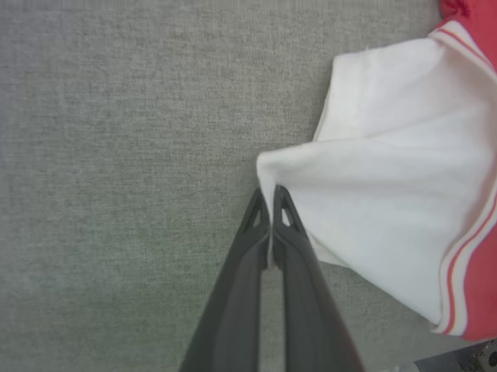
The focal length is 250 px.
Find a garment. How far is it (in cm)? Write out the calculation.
Position in the image: (405, 181)
Edges: (425, 38), (425, 316)
Apparent span = 316 - 38 = 278 px
Actual span ≈ 14.1 cm
Depth = focal length × actual span / apparent span = 250 × 14.1 / 278 = 12.7 cm
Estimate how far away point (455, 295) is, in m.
0.130
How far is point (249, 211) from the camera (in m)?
0.090
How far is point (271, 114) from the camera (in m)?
0.108
